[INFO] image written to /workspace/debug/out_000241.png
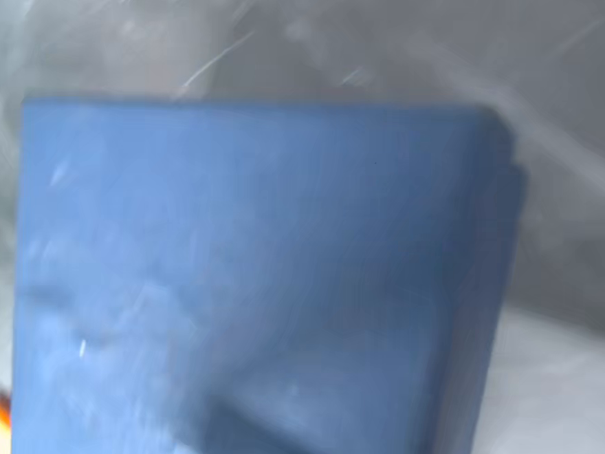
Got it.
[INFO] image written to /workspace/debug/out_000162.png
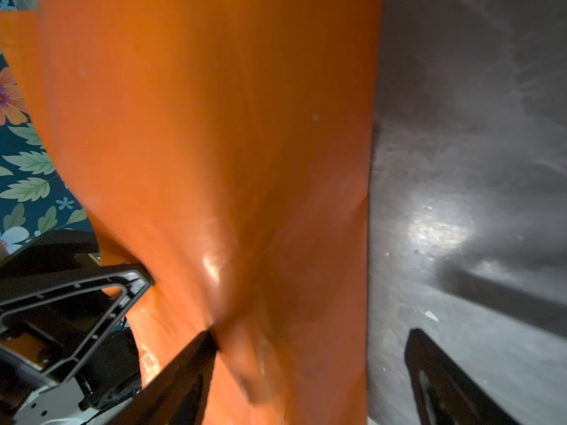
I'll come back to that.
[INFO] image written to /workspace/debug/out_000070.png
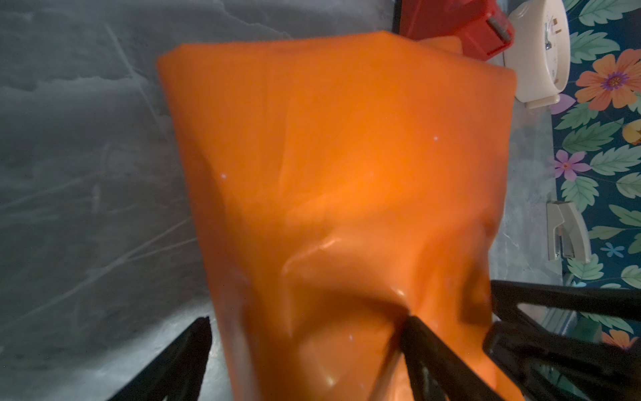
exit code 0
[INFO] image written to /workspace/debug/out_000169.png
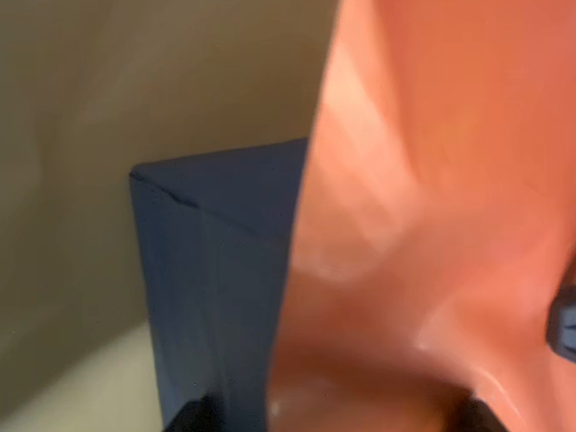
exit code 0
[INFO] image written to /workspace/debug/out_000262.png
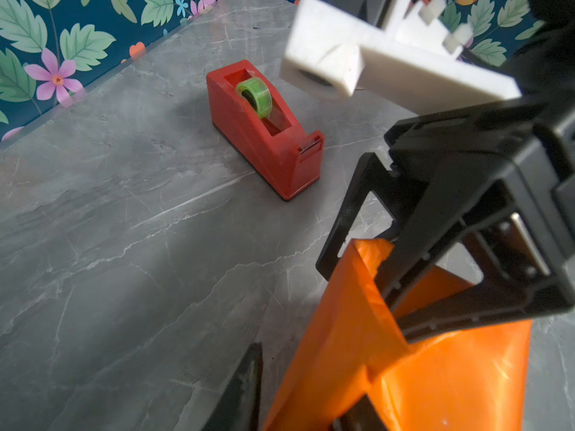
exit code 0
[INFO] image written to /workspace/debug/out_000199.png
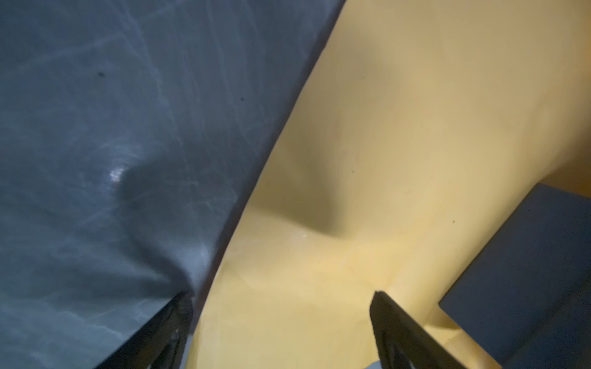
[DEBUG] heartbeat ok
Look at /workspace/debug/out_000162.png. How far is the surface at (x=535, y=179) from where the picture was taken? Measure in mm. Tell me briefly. 63 mm, roughly.
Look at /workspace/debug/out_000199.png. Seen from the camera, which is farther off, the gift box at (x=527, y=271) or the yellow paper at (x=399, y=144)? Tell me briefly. That's the gift box.
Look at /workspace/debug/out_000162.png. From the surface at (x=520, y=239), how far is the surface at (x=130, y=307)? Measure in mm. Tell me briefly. ~196 mm
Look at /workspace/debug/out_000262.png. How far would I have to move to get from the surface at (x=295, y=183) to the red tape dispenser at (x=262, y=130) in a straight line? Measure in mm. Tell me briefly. It comes to 64 mm.
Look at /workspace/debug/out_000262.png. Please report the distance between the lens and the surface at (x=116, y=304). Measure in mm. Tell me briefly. Roughly 218 mm.
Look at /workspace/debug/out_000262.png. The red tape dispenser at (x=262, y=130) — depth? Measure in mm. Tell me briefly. 259 mm from the camera.
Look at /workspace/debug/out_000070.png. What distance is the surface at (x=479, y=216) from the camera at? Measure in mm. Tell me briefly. About 106 mm.
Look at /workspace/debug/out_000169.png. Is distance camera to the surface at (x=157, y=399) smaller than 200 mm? Yes
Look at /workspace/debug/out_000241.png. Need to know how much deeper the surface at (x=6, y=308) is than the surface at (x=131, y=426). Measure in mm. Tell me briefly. It's 173 mm deeper.
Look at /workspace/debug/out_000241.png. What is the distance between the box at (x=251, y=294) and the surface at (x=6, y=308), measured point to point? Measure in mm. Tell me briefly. Best guess: 267 mm.
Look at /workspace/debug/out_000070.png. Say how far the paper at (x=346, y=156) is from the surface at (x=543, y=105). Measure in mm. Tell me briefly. Around 458 mm.
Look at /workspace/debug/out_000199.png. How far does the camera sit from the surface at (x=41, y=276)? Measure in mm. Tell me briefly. Its depth is about 75 mm.
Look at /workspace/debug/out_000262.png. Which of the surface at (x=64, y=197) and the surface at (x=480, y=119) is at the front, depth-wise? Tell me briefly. The surface at (x=480, y=119).
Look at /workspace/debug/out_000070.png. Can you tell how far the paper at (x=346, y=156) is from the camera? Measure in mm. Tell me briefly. The paper at (x=346, y=156) sits about 68 mm away.
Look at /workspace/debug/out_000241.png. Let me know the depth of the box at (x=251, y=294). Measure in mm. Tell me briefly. Depth: 96 mm.
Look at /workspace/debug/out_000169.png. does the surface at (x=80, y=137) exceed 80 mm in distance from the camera Yes
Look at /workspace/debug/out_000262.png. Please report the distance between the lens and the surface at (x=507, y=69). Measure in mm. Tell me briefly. Roughly 108 mm.
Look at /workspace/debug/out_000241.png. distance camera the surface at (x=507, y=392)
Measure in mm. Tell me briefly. I'd estimate 141 mm.
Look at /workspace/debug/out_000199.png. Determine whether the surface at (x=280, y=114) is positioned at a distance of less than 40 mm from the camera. No
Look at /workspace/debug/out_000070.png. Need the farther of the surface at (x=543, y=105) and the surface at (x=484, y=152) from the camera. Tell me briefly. The surface at (x=543, y=105), by depth.
